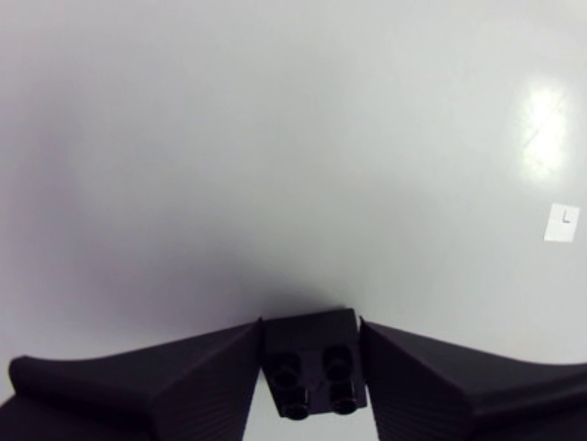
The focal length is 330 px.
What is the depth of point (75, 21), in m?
0.07
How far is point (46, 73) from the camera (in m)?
0.08
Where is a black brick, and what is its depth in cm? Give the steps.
Pixel: (317, 370)
Edges: (263, 371), (360, 359)
Apparent span = √((360 - 263)² + (371 - 359)²) = 98 px
True span ≈ 3.1 cm
Depth = focal length · true span / apparent span = 330 · 3.1 / 98 = 10.4 cm
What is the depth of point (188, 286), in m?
0.11
